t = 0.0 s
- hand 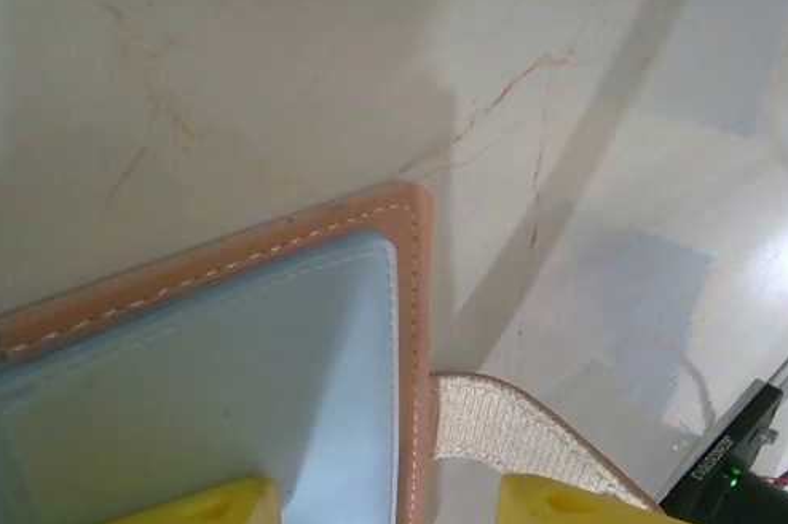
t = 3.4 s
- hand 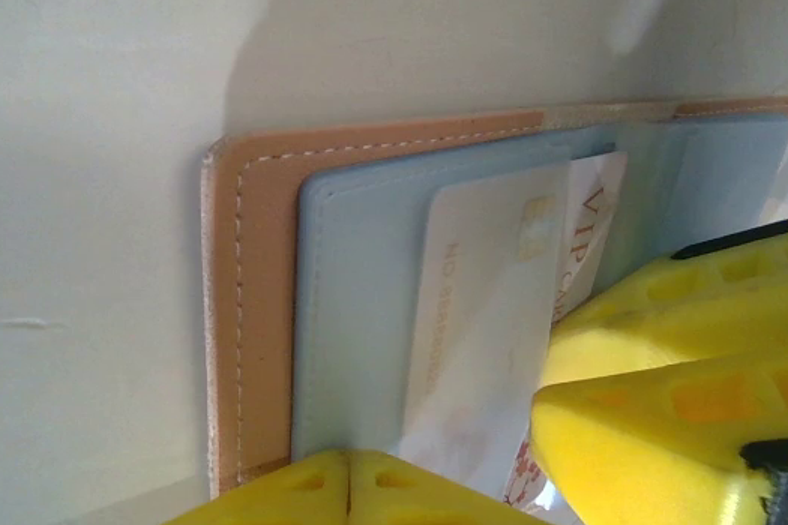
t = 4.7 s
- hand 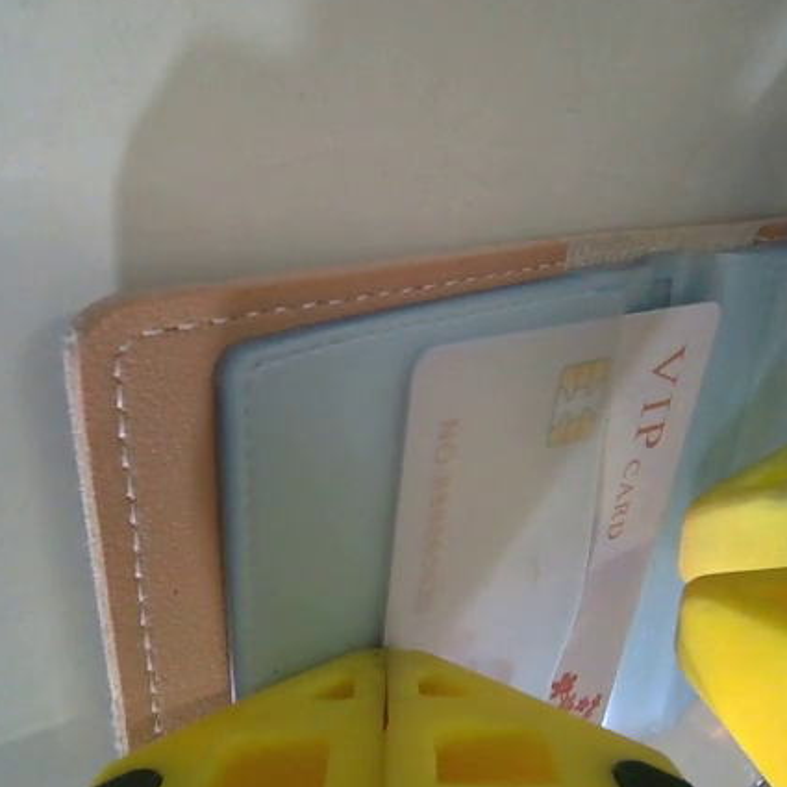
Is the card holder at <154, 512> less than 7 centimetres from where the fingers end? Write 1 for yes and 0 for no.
1

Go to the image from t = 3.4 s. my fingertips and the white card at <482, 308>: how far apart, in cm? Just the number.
3.6

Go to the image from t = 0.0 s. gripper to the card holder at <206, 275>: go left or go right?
left

